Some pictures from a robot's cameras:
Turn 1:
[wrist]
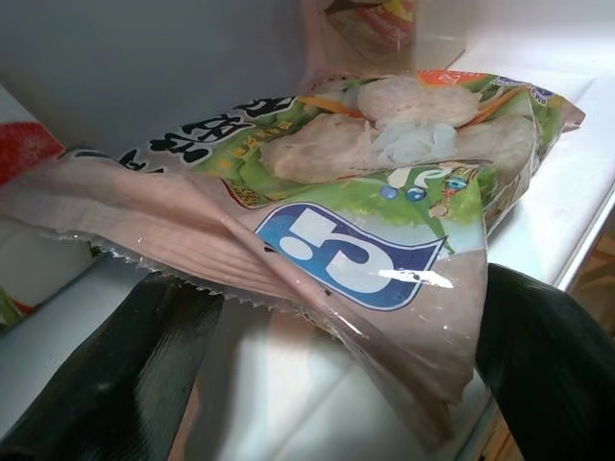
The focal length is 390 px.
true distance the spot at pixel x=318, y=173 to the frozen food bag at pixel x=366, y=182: 3.6 cm
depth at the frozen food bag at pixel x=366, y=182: 9.4 cm
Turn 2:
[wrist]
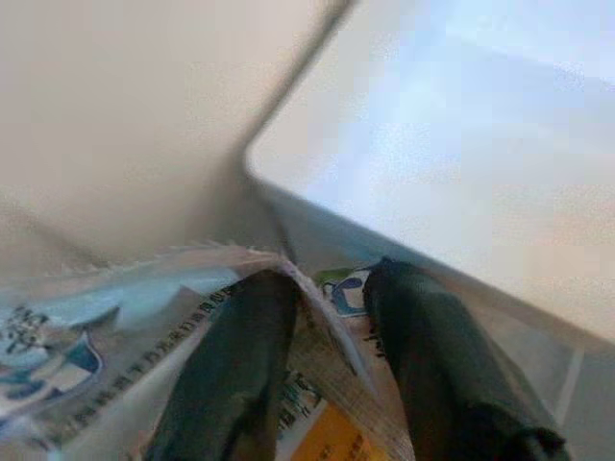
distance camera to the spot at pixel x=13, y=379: 6.3 cm
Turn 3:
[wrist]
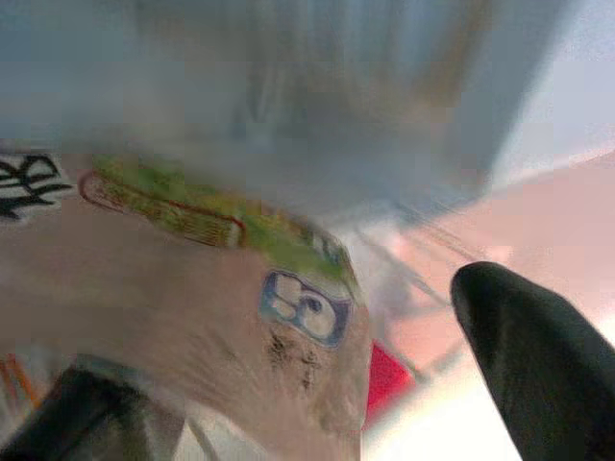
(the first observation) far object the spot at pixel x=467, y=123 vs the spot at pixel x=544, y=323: the spot at pixel x=467, y=123
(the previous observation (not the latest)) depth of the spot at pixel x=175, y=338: 8.0 cm
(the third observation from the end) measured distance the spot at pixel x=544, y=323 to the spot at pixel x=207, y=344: 6.7 cm
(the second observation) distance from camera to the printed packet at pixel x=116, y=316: 7.5 cm
